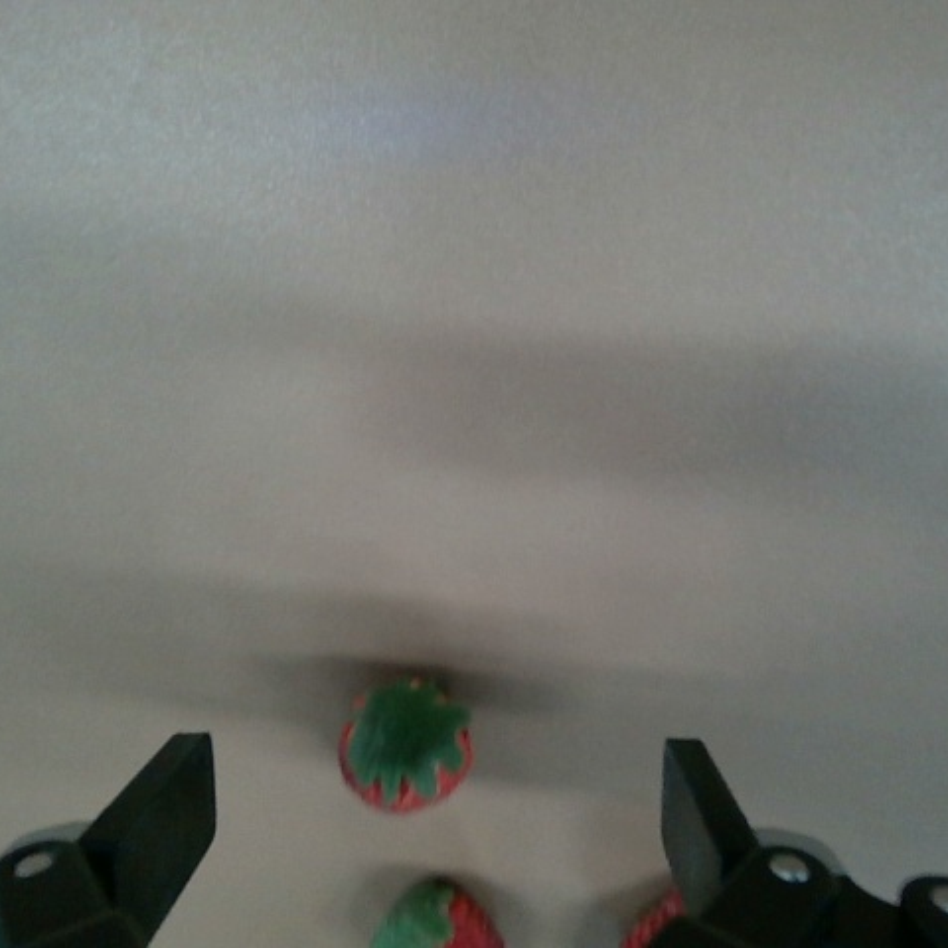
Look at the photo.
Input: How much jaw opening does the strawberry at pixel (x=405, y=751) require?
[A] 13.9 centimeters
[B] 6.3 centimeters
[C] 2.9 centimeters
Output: C
